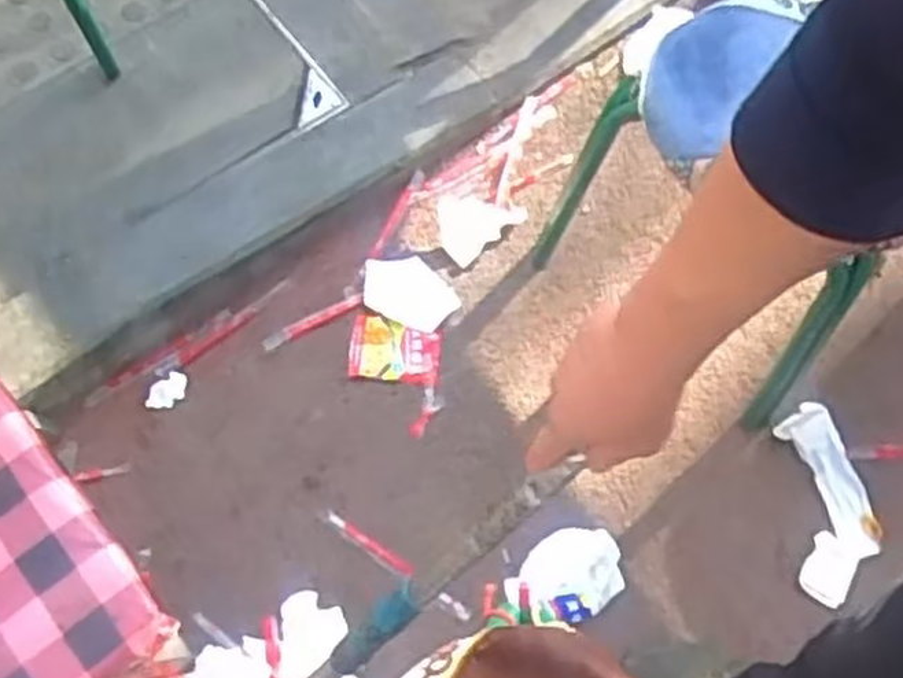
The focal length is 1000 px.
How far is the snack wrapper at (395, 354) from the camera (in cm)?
135.4
